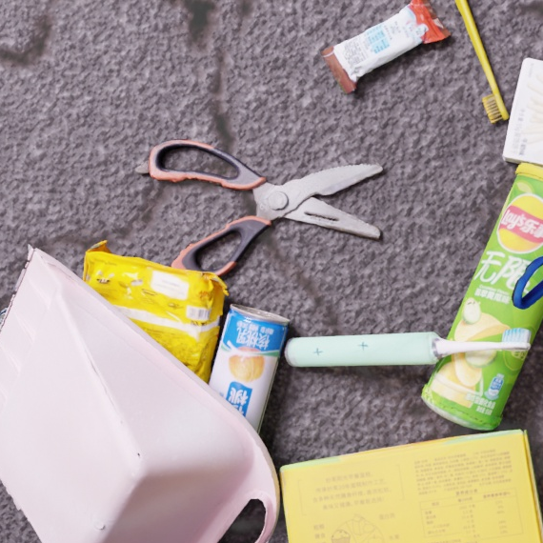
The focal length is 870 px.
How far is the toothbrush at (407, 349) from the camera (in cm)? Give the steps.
Opposite edges: (285, 351), (530, 346)
Physical size parallel to the image plane ~ 20.1 cm
Apparent size = sqrt((530 - 285)**2 + (351 - 346)**2) = 245 px
Depth = focal length * physical size / apparent size = 870 * 20.1 / 245 = 71.4 cm
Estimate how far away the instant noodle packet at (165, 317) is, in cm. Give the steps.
Opposite edges: (87, 250), (214, 356)
Physical size parallel to the image plane ~ 14.5 cm
Apparent size = sqrt((214 - 87)**2 + (356 - 250)**2) = 165 px
Depth = focal length * physical size / apparent size = 870 * 14.5 / 165 = 76.5 cm
